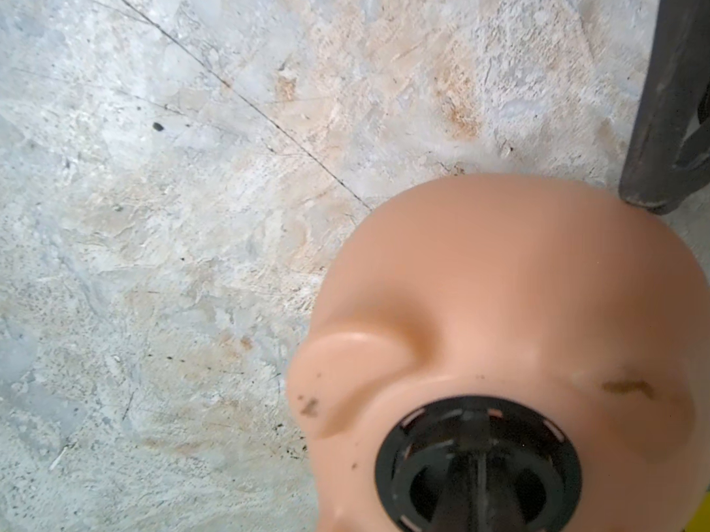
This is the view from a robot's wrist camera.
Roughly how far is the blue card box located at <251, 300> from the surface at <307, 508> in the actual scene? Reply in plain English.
There isn't a blue card box in this view.
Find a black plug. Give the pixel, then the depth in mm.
<402, 446>, 97 millimetres
